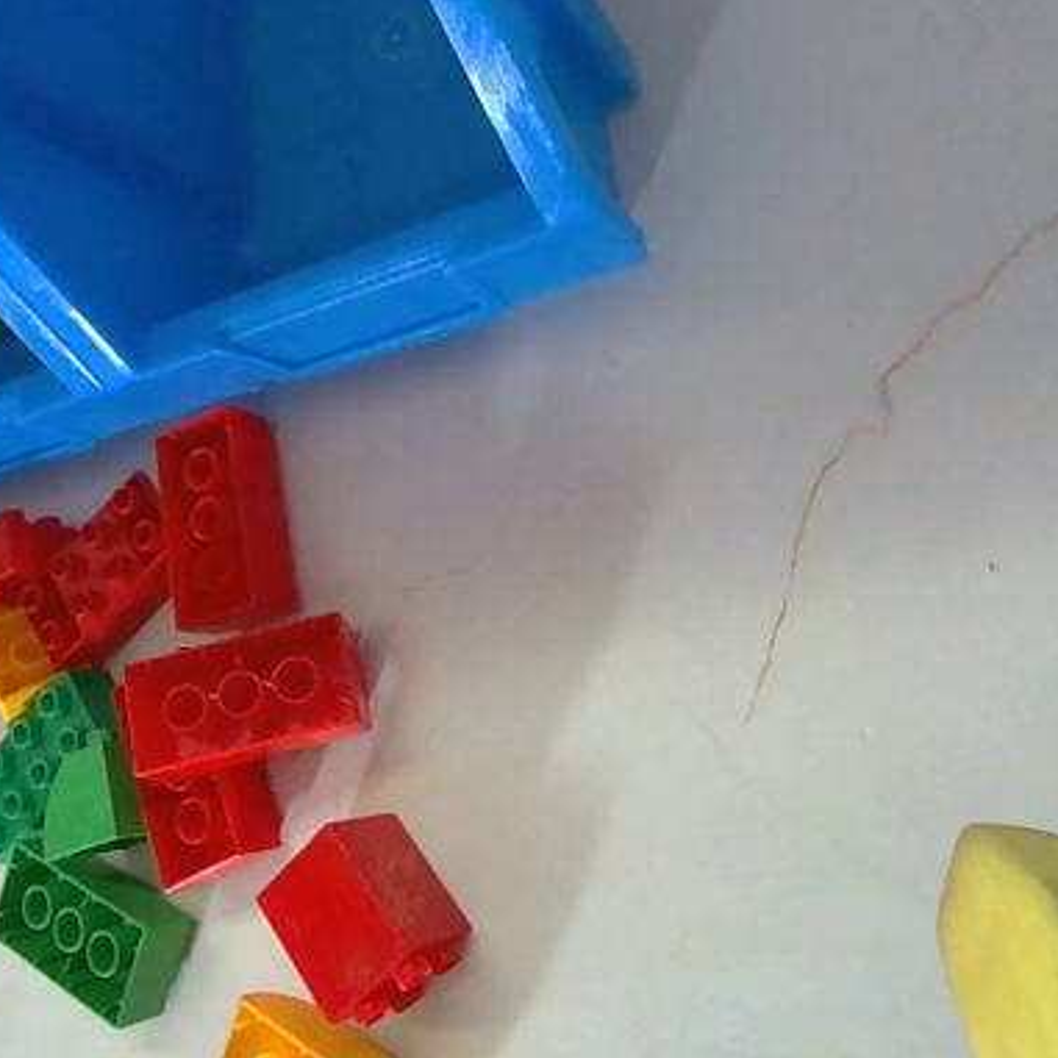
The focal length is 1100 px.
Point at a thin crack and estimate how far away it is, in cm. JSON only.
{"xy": [876, 429], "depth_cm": 25.7}
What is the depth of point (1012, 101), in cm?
25.4
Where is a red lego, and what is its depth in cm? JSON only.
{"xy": [367, 912], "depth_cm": 27.1}
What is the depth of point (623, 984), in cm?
26.6
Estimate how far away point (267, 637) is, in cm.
30.7
